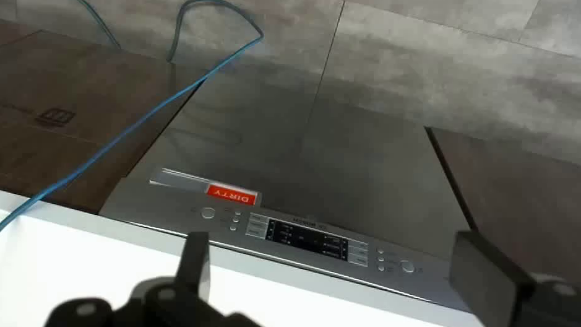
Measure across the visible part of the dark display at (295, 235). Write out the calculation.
True span: about 11.8 cm
Endpoints: (267, 228), (347, 249)
Span in pixels = sqrt((347 - 267)^2 + (249 - 228)^2) = 83 px
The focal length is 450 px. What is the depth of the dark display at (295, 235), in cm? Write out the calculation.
Distance = focal length * true span / span in pixels = 450 * 11.8 / 83 = 64.0 cm
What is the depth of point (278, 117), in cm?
104.8
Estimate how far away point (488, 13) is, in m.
1.124
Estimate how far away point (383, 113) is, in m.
1.295
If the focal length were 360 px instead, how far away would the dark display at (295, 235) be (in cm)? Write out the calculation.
Distance = focal length * true span / span in pixels = 360 * 11.8 / 83 = 51.2 cm
